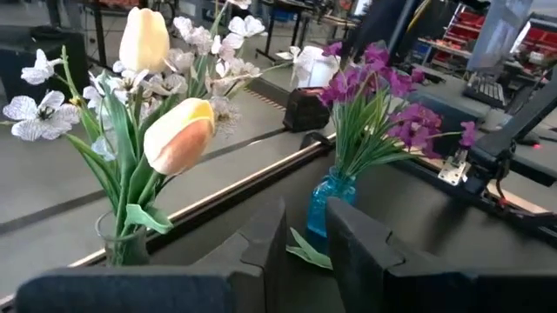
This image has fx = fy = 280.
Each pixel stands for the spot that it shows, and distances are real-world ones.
[INFO] measured distance the spot at pixel (448, 145) to the spot at pixel (46, 87): 2248 millimeters
[INFO] the spot at pixel (448, 145) camera distance: 1047 millimeters
[INFO] the spot at pixel (499, 189) distance from viewpoint: 715 millimeters
